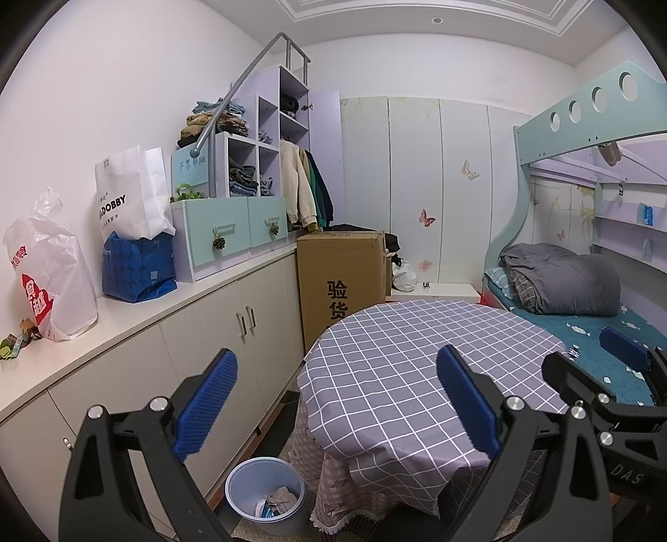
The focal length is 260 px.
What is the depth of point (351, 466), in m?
0.313
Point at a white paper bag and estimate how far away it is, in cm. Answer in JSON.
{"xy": [133, 191], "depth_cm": 57.7}
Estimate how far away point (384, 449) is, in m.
0.273
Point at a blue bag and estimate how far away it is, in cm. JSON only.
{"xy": [137, 269], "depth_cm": 62.2}
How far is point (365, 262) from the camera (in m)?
1.277
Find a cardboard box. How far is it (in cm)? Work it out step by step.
Position in the image: (341, 266)
Edges: (300, 292), (385, 286)
Apparent size = sqrt((385 - 300)**2 + (292 - 286)**2) = 85 px
True size ~ 46.6 cm
Distance = focal length * true size / apparent size = 260 * 46.6 / 85 = 142.5 cm
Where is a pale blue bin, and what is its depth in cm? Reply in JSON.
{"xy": [255, 478], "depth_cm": 64.7}
